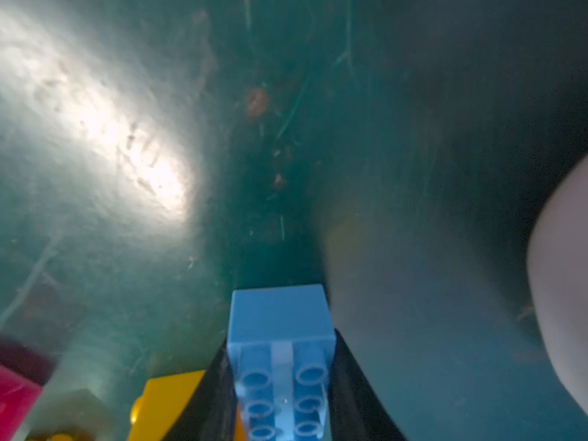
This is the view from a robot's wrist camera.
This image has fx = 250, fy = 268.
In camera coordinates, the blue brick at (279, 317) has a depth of 8 cm.
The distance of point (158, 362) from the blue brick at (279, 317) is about 6 cm.
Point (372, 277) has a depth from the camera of 10 cm.
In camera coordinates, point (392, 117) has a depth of 7 cm.
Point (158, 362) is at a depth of 10 cm.
